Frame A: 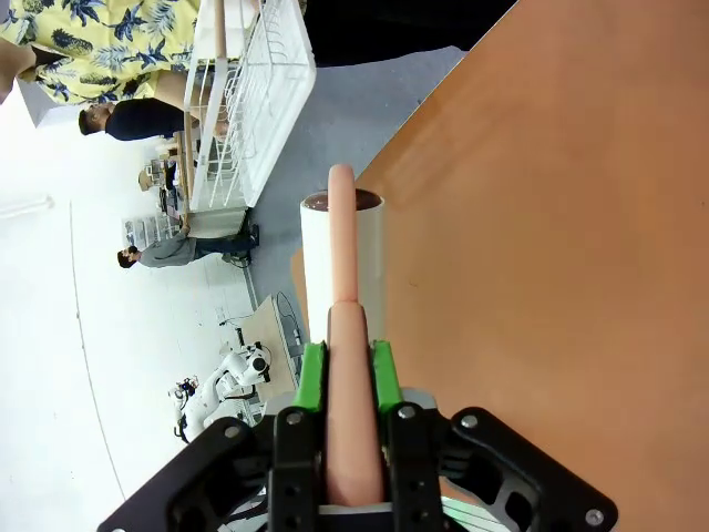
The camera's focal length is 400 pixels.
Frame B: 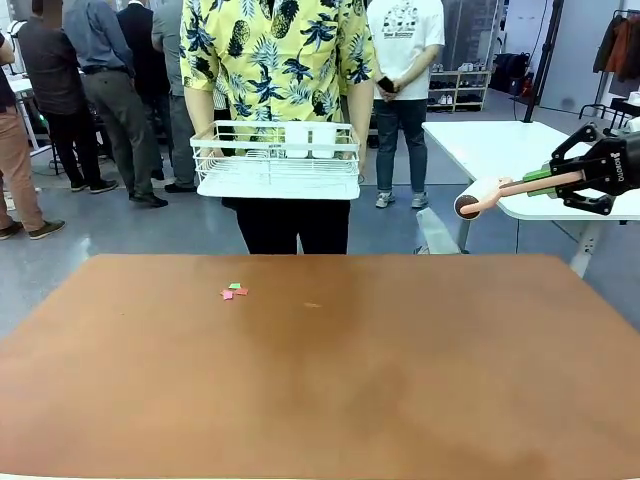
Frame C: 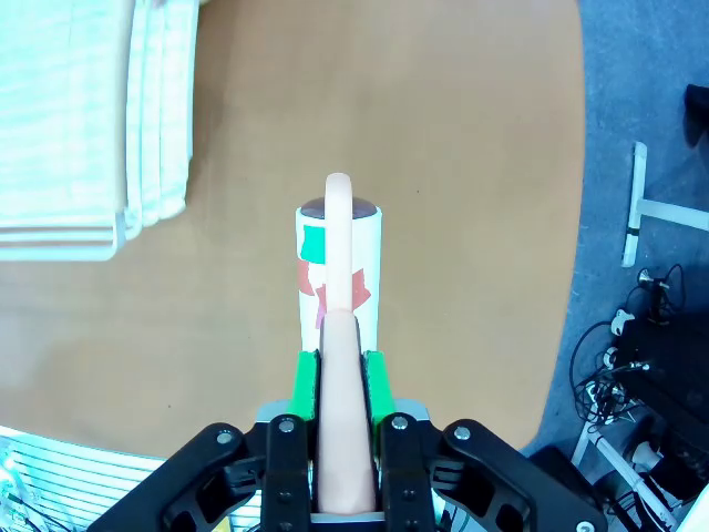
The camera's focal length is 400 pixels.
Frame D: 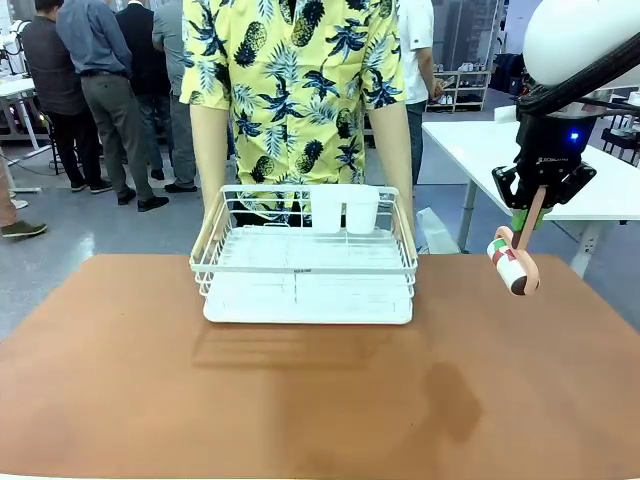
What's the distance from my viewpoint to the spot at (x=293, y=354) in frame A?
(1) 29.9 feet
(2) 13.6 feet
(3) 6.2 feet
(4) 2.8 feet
(3) 6.2 feet
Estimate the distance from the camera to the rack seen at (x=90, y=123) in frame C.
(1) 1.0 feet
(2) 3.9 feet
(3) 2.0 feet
(1) 1.0 feet
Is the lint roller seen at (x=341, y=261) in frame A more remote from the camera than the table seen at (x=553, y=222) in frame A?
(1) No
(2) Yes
(1) No
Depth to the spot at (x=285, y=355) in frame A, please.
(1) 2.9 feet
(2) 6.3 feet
(2) 6.3 feet
